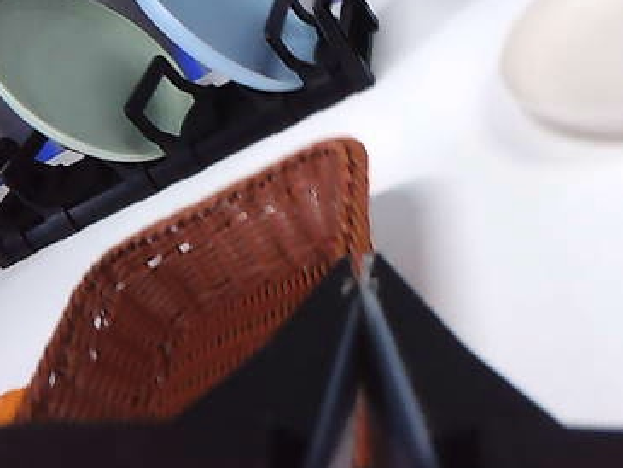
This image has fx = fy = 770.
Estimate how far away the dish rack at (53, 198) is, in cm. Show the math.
Real span ≈ 10.0 cm
Edge pixels: (141, 77), (194, 171)
Apparent span = sqrt((194 - 141)^2 + (171 - 77)^2) = 108 px
Distance = focal length * real span / apparent span = 770 * 10.0 / 108 = 71.3 cm
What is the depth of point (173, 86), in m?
0.751
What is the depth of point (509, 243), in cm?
38.5
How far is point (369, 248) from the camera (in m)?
0.353
